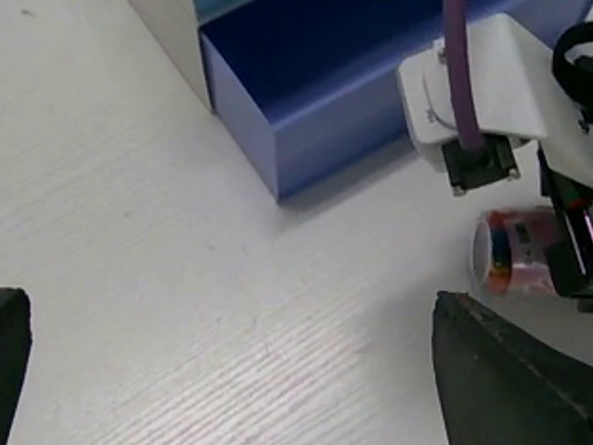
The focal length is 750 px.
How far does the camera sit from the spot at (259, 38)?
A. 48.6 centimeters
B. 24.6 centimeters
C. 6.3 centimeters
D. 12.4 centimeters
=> A. 48.6 centimeters
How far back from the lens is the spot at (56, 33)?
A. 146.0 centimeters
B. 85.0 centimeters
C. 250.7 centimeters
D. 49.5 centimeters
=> D. 49.5 centimeters
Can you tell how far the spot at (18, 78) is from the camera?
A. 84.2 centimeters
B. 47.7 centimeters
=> B. 47.7 centimeters
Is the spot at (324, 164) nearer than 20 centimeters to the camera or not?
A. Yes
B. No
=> B. No
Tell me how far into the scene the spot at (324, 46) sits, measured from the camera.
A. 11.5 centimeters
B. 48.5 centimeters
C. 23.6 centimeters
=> B. 48.5 centimeters
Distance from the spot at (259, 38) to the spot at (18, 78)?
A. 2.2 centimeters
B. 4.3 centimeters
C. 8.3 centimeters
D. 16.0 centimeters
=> D. 16.0 centimeters
